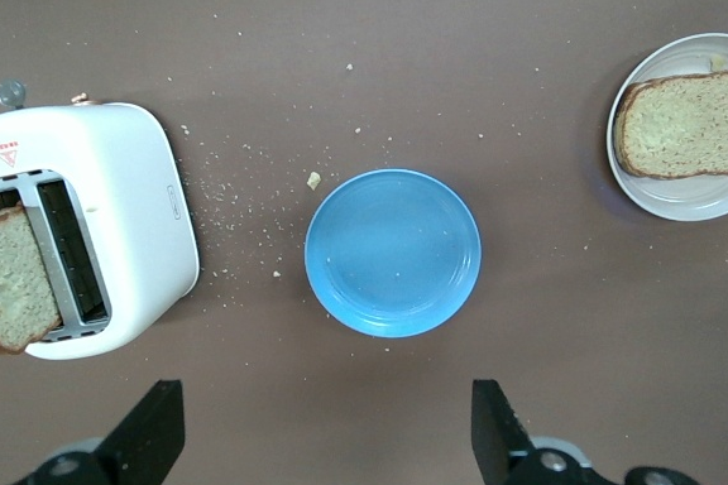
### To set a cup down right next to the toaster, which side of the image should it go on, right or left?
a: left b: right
a: left

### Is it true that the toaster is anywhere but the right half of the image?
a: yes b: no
a: yes

